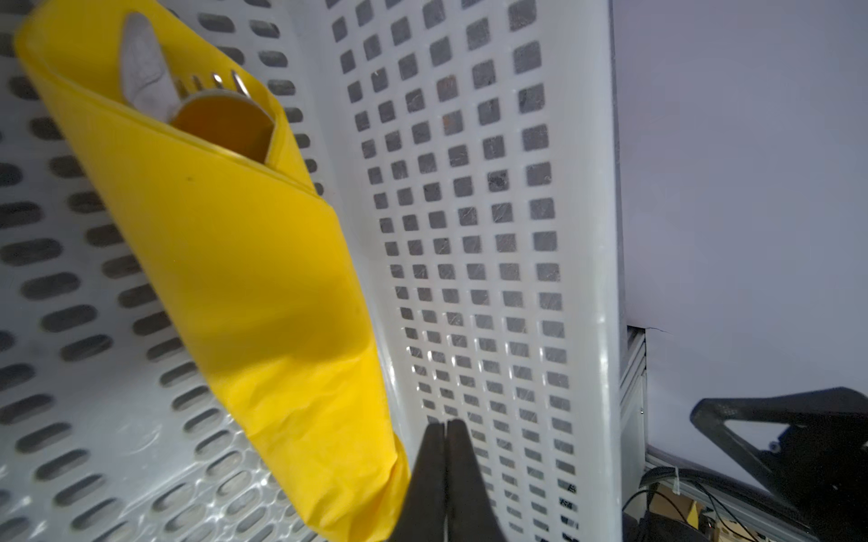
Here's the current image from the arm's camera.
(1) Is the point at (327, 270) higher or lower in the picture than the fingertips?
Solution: higher
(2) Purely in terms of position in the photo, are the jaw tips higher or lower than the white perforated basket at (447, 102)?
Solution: lower
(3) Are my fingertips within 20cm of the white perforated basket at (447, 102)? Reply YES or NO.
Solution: YES
